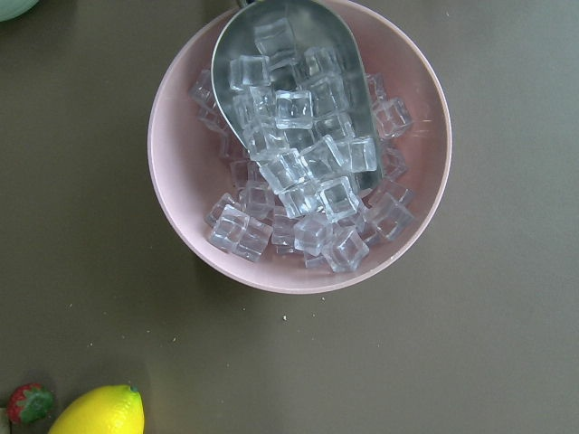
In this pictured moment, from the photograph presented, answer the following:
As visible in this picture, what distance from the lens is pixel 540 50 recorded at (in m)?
0.37

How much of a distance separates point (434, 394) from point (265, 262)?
18.9cm

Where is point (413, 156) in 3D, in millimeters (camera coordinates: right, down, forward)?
(93, -44, 314)

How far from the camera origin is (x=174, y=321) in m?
0.37

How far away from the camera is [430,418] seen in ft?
1.17

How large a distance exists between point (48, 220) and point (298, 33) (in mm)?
274

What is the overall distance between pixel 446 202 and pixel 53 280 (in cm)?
35.4

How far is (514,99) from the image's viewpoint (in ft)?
1.20

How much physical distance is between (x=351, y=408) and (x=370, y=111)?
0.813 feet

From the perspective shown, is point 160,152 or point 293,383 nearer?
point 160,152

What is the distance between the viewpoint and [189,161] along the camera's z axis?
0.32 m

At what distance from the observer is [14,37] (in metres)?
0.39

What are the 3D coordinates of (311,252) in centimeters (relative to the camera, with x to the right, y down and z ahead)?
(1.5, 2.6, 29.2)

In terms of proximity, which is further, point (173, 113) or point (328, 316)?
point (328, 316)

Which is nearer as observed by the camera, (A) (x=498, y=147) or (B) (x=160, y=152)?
(B) (x=160, y=152)

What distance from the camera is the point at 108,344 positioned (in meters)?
0.37

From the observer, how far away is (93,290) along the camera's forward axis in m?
0.37

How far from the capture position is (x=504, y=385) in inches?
13.94

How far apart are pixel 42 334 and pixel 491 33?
1.572 feet

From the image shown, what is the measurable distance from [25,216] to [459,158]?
39.0cm

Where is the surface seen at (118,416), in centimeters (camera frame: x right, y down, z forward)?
(-13.2, 15.4, 32.0)
